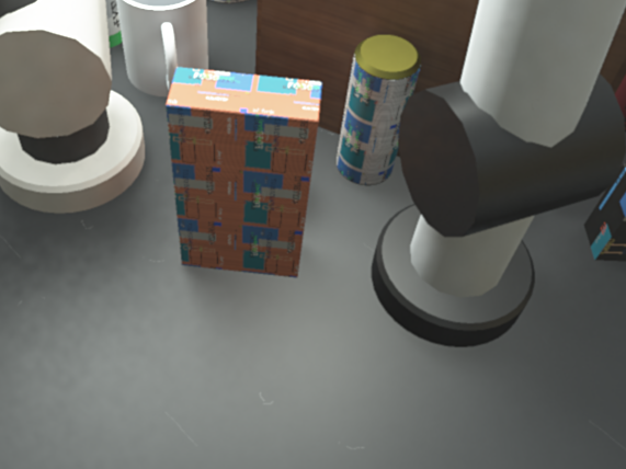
Depth estimate for the box near (241, 168), please. Give it in inches. Leave out the unit. -> 19.2
what's the real distance the can near (376, 107) to the spot at (437, 272)
Give it in inches. Leave out the unit. -> 5.6
Say whether the mug near (163, 22) is located less than 12 inches from the camera that shot this. Reply YES or NO. -> NO
Checking: how far is the spot at (623, 99) from my camera right now? Give it in inches. Leave out the unit. -> 27.9
Please tell me whether the spot at (437, 272) or the spot at (164, 156) is farther from the camera. -> spot at (164, 156)
The can near (376, 107) closer than 30 inches to the lens? Reply YES or NO. -> YES
Compared with the spot at (373, 27), is the spot at (332, 117) farther from the camera? Reply YES or NO. -> YES
distance camera the spot at (197, 41)
Give it in inches. Leave out the unit. -> 26.6
